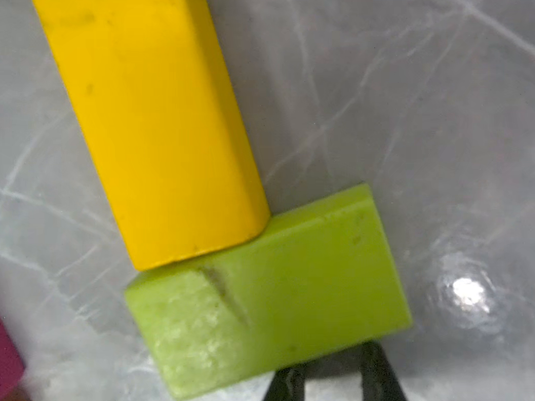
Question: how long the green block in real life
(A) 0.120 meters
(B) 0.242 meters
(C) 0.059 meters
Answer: C

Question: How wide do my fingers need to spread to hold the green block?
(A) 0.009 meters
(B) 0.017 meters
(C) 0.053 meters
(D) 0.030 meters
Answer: D

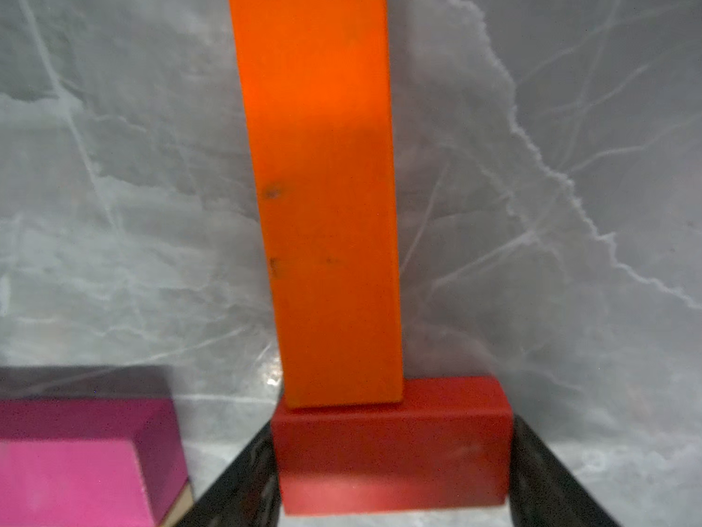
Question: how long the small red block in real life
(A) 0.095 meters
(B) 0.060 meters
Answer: B

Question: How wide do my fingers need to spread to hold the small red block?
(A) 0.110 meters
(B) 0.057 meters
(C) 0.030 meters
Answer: C

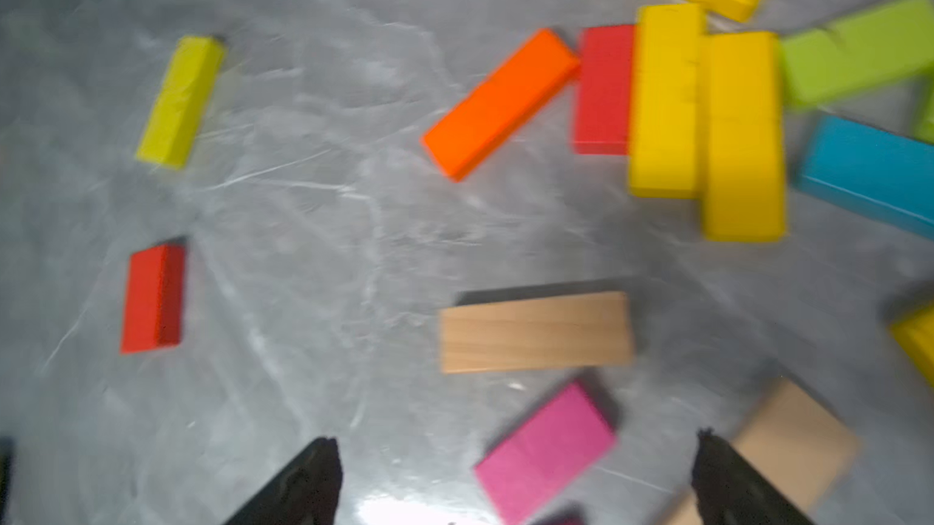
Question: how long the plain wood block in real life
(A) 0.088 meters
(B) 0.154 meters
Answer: A

